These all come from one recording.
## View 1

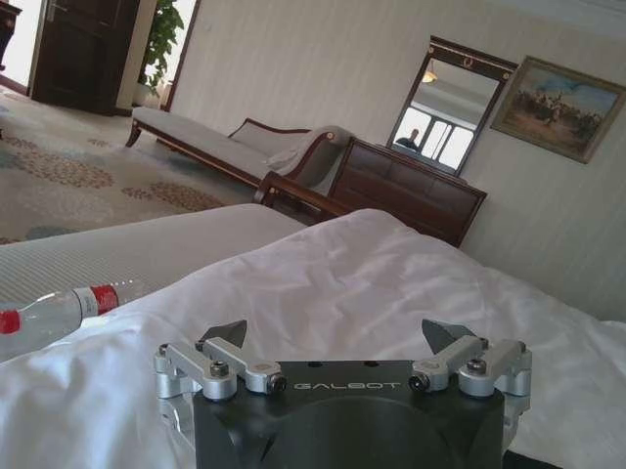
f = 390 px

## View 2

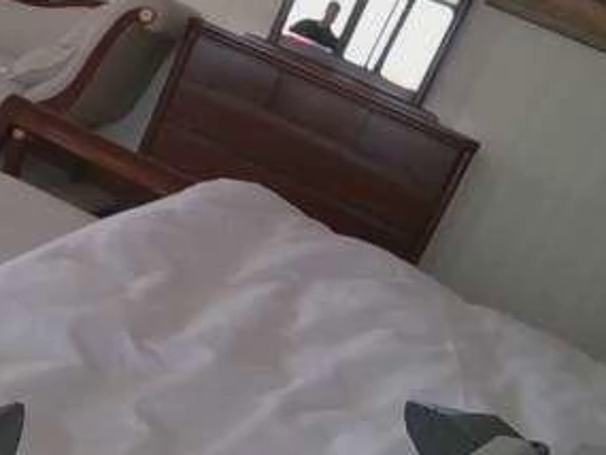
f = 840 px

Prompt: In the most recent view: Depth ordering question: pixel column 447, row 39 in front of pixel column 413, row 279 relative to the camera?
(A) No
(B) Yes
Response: (A) No

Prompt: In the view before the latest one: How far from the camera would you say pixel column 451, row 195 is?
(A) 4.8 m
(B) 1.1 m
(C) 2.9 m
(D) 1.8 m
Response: (C) 2.9 m

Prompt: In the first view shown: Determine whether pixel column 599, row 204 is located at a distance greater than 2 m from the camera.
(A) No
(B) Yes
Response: (B) Yes

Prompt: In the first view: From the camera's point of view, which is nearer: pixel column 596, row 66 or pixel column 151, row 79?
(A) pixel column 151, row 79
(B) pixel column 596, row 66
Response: (B) pixel column 596, row 66

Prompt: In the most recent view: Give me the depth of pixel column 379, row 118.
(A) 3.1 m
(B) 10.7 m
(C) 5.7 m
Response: (A) 3.1 m

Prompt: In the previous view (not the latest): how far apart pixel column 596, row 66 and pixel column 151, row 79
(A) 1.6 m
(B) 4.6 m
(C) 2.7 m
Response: (B) 4.6 m

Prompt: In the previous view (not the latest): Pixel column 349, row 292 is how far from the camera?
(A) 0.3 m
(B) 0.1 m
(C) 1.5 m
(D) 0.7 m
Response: (D) 0.7 m

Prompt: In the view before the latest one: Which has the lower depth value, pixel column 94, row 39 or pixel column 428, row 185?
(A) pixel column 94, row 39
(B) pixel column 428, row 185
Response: (B) pixel column 428, row 185

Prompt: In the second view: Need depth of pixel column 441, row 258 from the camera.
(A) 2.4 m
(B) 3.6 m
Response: (B) 3.6 m

